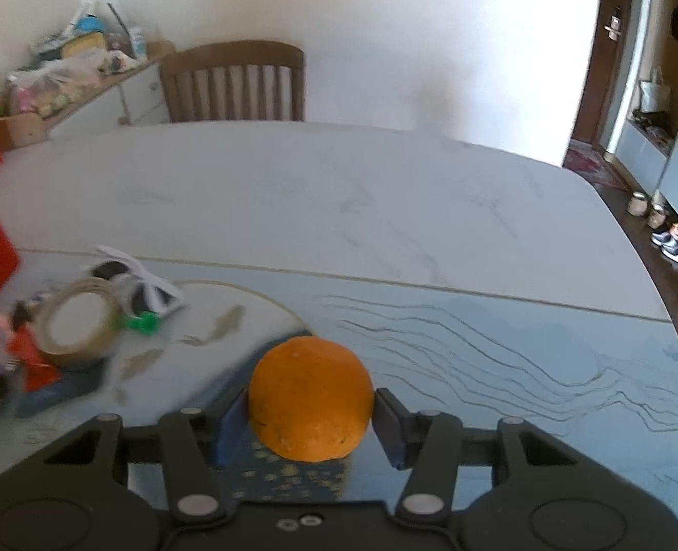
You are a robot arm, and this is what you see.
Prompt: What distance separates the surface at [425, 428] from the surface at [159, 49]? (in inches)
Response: Best guess: 49.7 in.

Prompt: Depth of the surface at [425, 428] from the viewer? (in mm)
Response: Around 98 mm.

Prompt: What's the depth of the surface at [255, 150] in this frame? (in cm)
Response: The depth is 45.2 cm.

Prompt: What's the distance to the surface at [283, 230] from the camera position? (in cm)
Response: Close to 33.9 cm.

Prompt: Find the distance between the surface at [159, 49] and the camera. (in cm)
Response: I'd estimate 93.9 cm.

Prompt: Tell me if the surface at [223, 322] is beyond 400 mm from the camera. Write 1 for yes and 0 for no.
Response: 0

